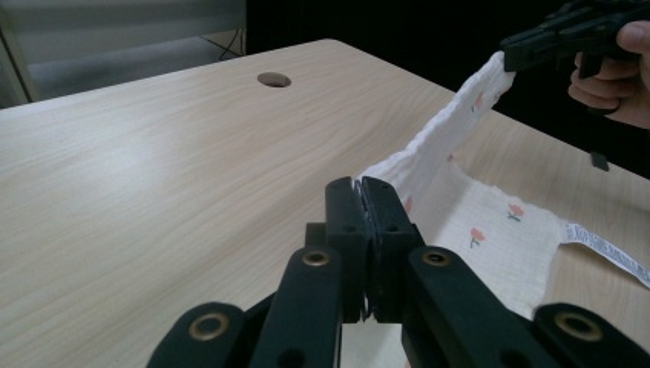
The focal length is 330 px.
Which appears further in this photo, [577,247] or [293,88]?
[293,88]

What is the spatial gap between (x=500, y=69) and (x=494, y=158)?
171 mm

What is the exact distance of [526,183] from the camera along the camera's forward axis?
398 millimetres

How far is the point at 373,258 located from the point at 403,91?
49.9 centimetres

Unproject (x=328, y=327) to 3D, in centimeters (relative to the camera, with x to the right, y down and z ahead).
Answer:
(0.1, 2.3, 5.3)

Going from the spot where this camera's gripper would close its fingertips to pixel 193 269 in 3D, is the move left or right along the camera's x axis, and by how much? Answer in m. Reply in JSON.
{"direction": "left", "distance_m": 0.102}

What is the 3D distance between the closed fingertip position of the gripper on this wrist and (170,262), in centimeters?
17.6

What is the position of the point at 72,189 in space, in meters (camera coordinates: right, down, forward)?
(-0.203, 0.004, 0.265)

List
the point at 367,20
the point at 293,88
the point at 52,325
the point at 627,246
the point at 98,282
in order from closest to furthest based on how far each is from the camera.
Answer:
the point at 52,325
the point at 98,282
the point at 627,246
the point at 293,88
the point at 367,20

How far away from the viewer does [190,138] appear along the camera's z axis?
0.343 m

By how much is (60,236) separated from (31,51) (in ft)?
4.179

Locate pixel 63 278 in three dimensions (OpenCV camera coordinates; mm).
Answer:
(-167, 60, 211)

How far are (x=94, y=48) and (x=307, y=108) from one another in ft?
4.075

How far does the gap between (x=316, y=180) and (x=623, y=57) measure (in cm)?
29.5

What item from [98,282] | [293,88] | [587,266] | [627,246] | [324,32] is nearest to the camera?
[98,282]

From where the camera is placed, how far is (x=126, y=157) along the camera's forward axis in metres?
0.305

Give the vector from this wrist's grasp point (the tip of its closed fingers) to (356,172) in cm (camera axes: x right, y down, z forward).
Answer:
(2.3, -2.0, 24.0)

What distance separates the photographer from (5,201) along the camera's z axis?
0.246m

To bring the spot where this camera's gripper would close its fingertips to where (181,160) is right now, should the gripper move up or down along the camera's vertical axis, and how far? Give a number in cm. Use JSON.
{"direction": "up", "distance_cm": 3.0}

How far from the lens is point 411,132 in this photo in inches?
17.32

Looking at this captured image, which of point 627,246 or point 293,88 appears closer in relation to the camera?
point 627,246

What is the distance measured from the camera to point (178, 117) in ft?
1.202

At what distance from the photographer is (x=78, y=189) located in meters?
0.266

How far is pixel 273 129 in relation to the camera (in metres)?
0.383

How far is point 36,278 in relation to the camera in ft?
0.682

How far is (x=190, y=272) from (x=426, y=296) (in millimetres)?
208

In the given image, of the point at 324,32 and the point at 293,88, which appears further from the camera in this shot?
the point at 324,32
